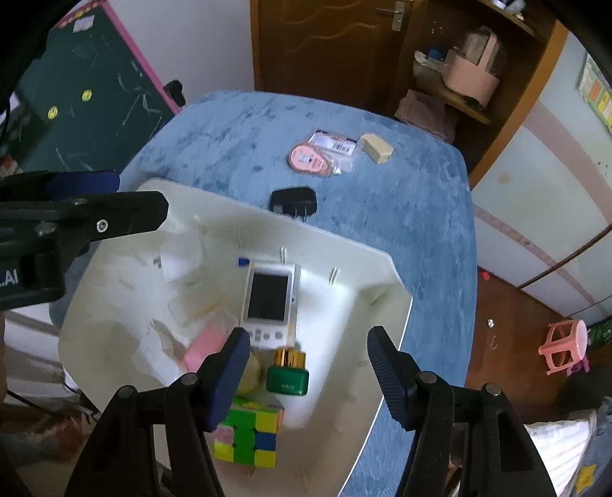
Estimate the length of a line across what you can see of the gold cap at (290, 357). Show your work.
Actual size ≈ 2.8 cm
Edge pixels: (275, 356), (305, 359)
Apparent size = √((305 − 275)² + (359 − 356)²) = 30 px
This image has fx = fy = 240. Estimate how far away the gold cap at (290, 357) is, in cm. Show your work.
Depth = focal length × actual size / apparent size = 240 × 2.8 / 30 = 22.4 cm
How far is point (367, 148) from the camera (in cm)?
35.4
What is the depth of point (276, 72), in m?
1.052
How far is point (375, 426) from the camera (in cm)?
20.9
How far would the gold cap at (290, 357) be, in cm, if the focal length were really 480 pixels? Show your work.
Depth = focal length × actual size / apparent size = 480 × 2.8 / 30 = 44.8 cm
